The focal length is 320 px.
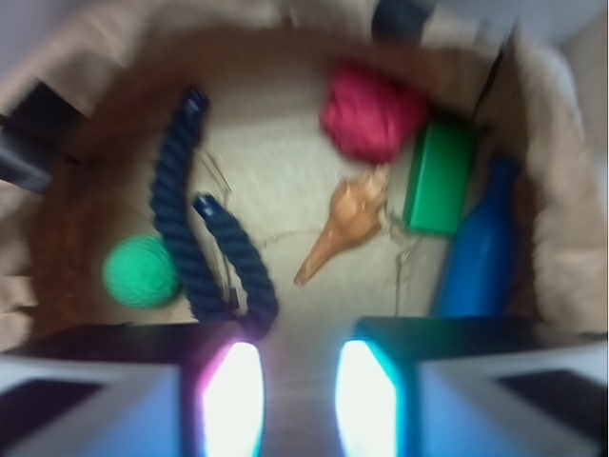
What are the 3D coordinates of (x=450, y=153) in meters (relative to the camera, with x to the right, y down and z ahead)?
(0.089, -0.044, 0.170)

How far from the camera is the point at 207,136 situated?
7.74 inches

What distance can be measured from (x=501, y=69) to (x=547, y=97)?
22 millimetres

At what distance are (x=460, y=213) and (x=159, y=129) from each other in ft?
0.62

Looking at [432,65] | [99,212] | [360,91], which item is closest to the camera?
[432,65]

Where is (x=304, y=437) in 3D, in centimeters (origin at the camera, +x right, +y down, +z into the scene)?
(1.0, 12.6, 18.8)

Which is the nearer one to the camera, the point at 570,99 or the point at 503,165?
the point at 570,99

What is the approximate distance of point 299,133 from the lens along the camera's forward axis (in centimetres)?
19.6

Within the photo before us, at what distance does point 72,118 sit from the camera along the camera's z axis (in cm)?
11.8

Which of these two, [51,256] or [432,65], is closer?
[432,65]

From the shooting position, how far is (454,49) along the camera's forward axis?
10.2 cm

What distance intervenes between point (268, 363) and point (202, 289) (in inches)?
2.50

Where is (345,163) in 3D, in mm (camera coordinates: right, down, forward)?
(35, -43, 195)

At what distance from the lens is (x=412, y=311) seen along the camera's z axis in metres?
0.19

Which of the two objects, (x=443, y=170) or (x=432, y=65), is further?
(x=443, y=170)

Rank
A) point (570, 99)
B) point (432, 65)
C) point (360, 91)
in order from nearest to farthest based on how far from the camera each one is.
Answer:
point (570, 99), point (432, 65), point (360, 91)

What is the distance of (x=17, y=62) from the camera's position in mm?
196

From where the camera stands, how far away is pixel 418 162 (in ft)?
0.58

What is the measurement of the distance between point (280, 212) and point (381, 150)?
0.228 ft

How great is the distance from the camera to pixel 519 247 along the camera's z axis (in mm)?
157

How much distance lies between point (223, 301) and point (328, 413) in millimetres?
96

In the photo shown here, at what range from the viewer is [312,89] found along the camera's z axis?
189 mm

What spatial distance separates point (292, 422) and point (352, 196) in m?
0.14
